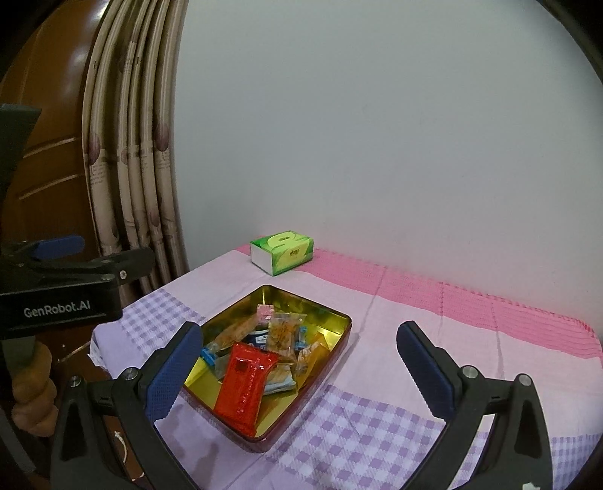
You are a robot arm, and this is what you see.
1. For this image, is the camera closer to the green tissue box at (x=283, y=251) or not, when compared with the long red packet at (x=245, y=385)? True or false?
false
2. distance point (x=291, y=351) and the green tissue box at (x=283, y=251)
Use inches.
approx. 11.0 inches
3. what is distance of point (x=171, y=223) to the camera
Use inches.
approx. 38.5 inches
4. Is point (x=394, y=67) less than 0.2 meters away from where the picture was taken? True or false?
false
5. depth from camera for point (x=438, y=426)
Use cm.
approx. 20.0 centimeters
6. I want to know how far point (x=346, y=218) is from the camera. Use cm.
approx. 60.8 centimeters
